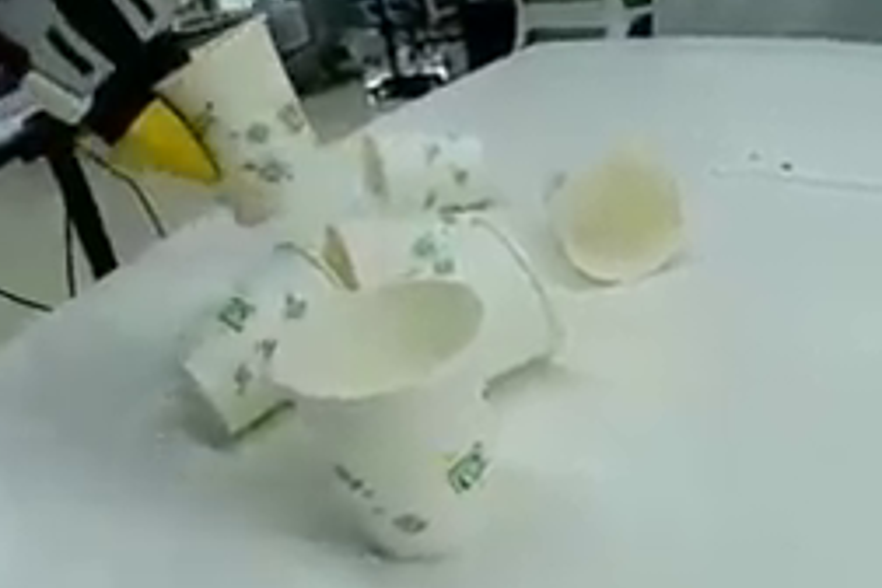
What's the depth to the white paper cup near 614,215 (millimetres)? Tell me briefly.

408 millimeters or so.

Is the white paper cup near 614,215 more than 130 millimeters in width? True or false?

false

